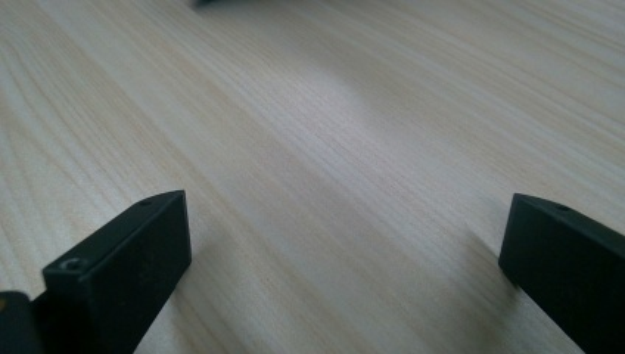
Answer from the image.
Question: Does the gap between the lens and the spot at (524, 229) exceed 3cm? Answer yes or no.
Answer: Yes

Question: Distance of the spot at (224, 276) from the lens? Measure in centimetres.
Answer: ~9.3cm

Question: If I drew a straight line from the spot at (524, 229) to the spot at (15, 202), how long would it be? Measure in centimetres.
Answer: ~14.9cm

